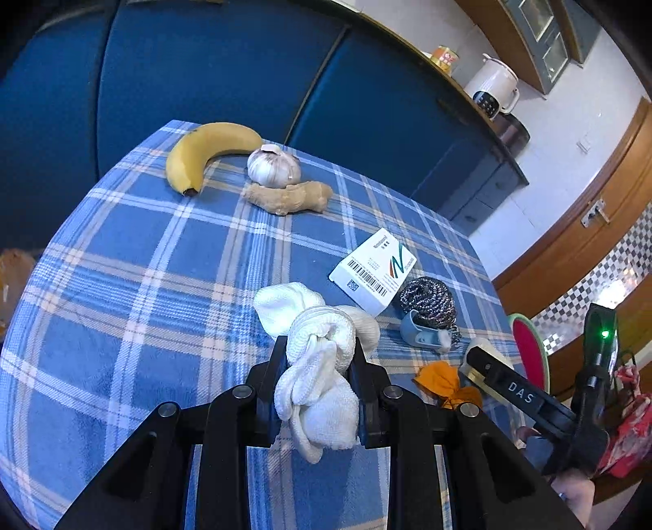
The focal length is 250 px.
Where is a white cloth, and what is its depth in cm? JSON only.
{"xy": [313, 396], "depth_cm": 7.8}
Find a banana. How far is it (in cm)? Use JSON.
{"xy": [209, 140], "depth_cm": 20.2}
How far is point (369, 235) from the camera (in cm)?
26.3
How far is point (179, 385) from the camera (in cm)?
10.7
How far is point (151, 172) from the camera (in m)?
0.183
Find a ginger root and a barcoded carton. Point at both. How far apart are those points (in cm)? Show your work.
Ginger root: at (306, 195), depth ≈ 22.4 cm
Barcoded carton: at (374, 271), depth ≈ 20.0 cm
Offset across the image ≈ 9.0 cm
Depth offset = 22.4 − 20.0 = 2.4 cm
Total distance = √(offset across the image² + depth offset²) = √(9.0² + 2.4²) = 9.3 cm
